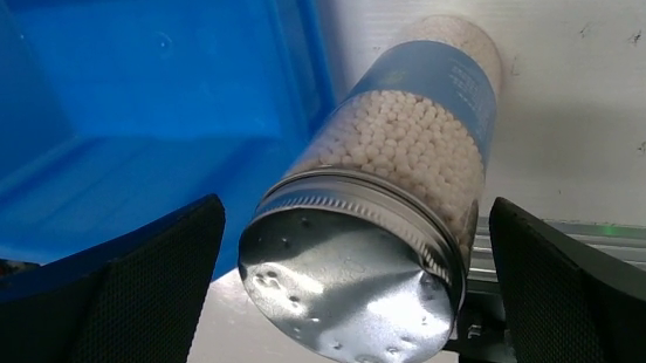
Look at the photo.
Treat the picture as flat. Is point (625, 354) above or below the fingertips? below
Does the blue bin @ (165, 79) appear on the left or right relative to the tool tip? left
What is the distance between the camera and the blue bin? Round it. about 0.28 metres
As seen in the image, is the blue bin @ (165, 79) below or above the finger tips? above
